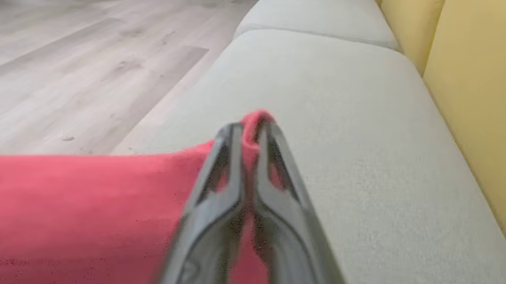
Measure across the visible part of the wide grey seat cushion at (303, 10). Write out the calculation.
Actual span ≈ 52.0 cm
Opposite edges: (252, 7), (384, 17)
Apparent span = √((384 − 252)² + (17 − 7)²) = 132 px
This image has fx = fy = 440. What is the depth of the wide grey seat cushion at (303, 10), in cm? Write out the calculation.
Depth = focal length × actual span ÷ apparent span = 440 × 52.0 ÷ 132 = 173.3 cm
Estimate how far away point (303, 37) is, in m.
1.270
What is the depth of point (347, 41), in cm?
129.7
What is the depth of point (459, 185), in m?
0.660
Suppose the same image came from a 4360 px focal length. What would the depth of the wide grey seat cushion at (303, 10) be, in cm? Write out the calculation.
Depth = focal length × actual span ÷ apparent span = 4360 × 52.0 ÷ 132 = 1717.6 cm
